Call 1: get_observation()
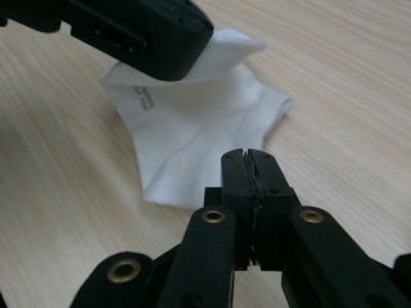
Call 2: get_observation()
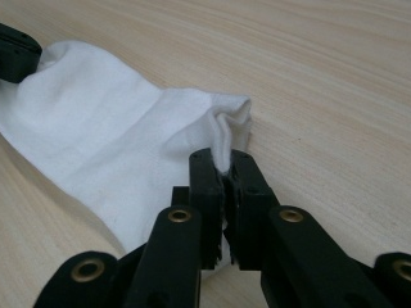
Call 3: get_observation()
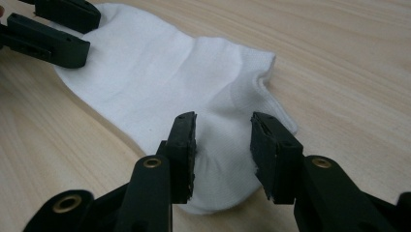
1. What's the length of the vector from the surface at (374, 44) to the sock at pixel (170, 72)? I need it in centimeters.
13.2
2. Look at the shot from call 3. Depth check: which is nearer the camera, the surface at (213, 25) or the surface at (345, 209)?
surface at (345, 209)
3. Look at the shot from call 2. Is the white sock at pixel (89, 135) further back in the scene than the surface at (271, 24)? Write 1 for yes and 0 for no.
0
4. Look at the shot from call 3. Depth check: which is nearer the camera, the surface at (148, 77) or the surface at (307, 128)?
surface at (307, 128)
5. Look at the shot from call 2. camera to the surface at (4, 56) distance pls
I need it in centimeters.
15.0
